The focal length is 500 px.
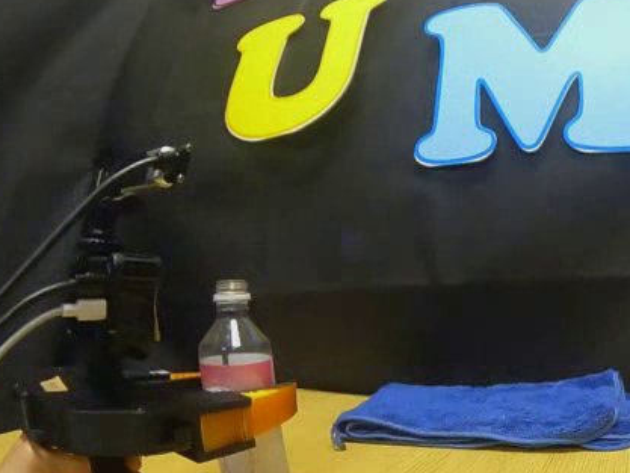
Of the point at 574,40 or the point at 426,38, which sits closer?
the point at 574,40

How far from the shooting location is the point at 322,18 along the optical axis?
2.703 ft

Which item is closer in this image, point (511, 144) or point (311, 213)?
point (511, 144)

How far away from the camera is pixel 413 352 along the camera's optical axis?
0.65m

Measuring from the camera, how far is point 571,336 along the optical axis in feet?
1.72

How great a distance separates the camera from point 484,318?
59.3 centimetres

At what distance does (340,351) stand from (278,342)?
0.12 meters

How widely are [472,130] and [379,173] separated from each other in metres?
0.15

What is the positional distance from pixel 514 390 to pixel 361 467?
0.24 m

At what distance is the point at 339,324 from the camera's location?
724 mm

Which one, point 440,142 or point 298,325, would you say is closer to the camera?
point 440,142

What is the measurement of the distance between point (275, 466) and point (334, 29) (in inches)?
29.43

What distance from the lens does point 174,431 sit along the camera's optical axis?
26.0cm

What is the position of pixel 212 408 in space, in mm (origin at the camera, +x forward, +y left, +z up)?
(277, 71, -109)

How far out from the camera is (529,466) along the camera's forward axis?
0.37m

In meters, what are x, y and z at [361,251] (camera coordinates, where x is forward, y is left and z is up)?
(0.699, -0.068, -0.025)

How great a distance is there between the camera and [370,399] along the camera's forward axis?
57.6cm

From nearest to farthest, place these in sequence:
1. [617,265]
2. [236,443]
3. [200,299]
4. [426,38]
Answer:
[236,443], [617,265], [426,38], [200,299]

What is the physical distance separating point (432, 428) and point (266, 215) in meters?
0.47

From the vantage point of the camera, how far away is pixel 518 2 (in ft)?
2.06

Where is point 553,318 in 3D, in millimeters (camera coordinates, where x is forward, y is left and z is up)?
(539, -295, -115)

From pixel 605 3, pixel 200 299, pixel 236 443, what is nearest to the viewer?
pixel 236 443

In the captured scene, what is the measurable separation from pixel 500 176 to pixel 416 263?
0.574 ft
